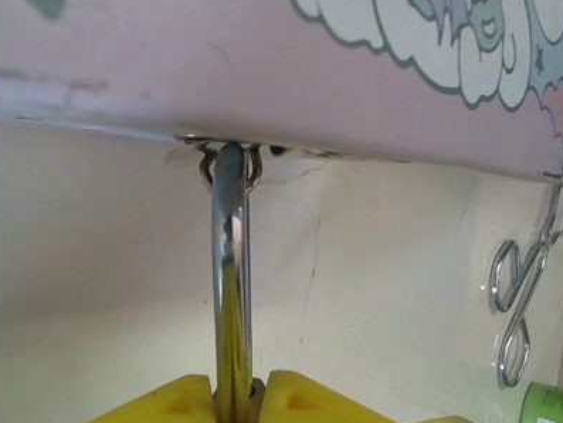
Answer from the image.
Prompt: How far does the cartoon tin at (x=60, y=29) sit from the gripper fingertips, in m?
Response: 0.067m

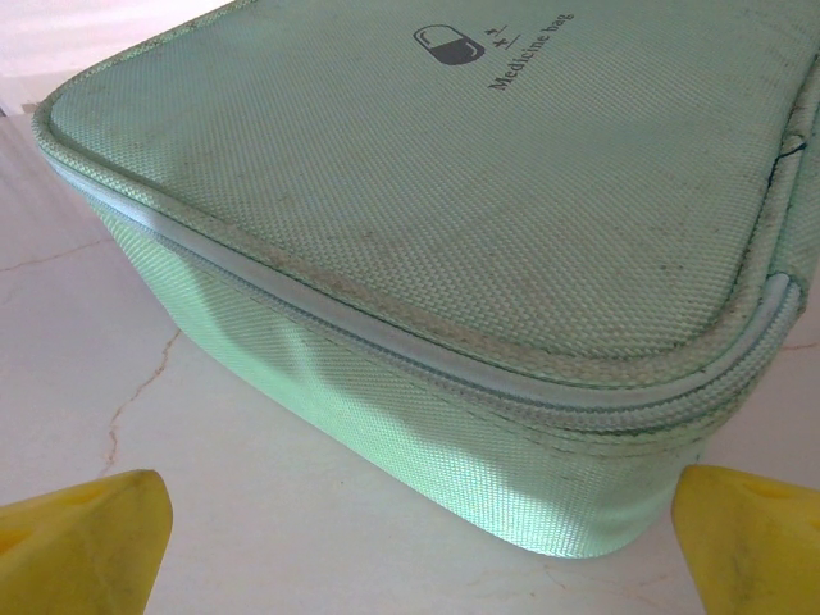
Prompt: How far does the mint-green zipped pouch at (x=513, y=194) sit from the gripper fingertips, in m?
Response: 0.068m

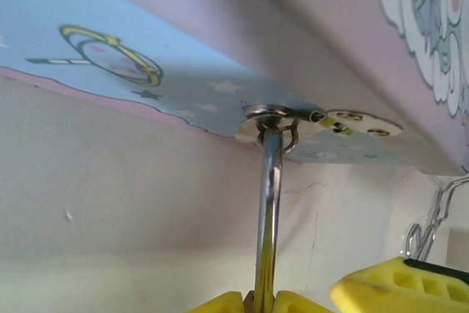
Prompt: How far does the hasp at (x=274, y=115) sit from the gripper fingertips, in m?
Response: 0.056m

